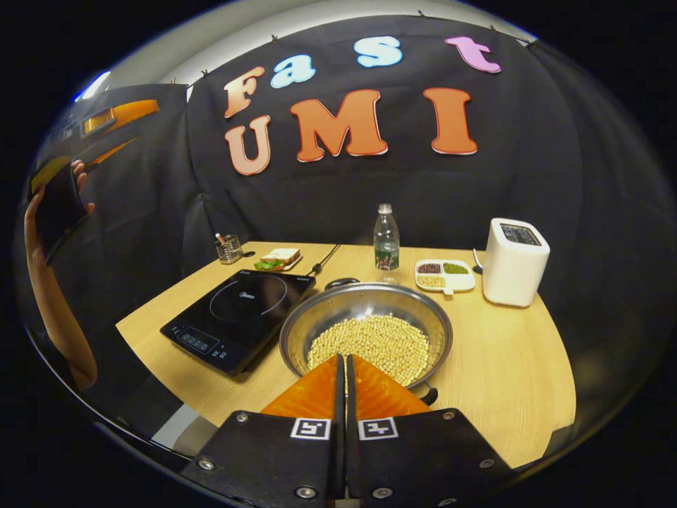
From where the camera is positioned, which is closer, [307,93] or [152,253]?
[307,93]

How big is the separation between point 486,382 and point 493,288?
24.3cm

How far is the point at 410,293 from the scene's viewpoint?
0.392m

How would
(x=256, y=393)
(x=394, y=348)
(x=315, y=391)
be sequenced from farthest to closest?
(x=394, y=348) → (x=256, y=393) → (x=315, y=391)

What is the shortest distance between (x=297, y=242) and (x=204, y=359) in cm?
77.3

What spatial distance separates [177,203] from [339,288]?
956 mm

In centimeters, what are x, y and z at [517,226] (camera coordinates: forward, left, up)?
(46.2, -48.2, 8.8)

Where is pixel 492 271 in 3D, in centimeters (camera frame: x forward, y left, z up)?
(40.2, -33.1, -4.2)

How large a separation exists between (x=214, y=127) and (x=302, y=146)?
56.6 centimetres

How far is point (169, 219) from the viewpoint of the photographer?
89.0cm

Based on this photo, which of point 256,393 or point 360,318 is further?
point 360,318

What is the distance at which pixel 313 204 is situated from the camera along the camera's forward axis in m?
0.910

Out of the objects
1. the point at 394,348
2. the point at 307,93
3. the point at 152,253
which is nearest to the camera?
the point at 394,348

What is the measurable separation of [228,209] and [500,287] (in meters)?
1.131

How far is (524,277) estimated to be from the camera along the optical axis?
0.350 metres

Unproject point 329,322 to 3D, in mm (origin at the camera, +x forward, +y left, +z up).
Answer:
(407, 17, -147)

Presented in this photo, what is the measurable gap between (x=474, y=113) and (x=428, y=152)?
26.6 centimetres

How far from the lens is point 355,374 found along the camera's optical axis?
0.110m

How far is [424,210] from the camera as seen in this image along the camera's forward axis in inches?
30.33

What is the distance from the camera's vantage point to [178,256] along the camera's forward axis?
3.412 ft

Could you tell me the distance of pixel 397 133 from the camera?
2.211ft

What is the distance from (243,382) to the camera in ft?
0.956

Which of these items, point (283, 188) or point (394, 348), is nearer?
point (394, 348)
